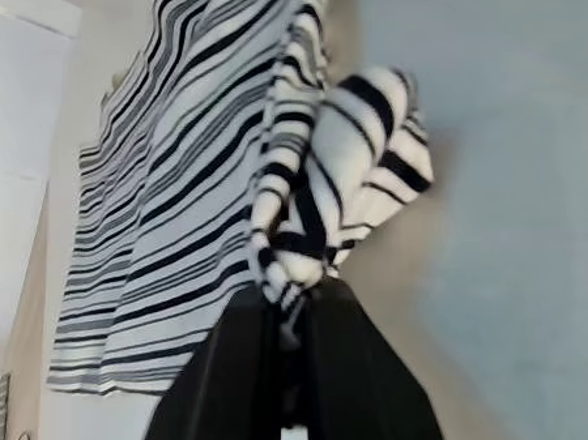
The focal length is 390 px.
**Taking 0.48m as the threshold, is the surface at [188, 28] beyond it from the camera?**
no

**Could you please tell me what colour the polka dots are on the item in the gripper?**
The item has no polka dots; it has black stripes on white.

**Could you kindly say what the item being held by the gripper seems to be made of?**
It seems to be made of soft fabric.

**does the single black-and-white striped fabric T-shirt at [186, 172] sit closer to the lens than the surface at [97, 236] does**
yes

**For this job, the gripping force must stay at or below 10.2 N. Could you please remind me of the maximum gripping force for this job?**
The maximum gripping force is 10.2 N.

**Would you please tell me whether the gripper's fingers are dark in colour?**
Yes, the gripper's fingers are dark.

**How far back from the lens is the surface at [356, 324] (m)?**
0.068m

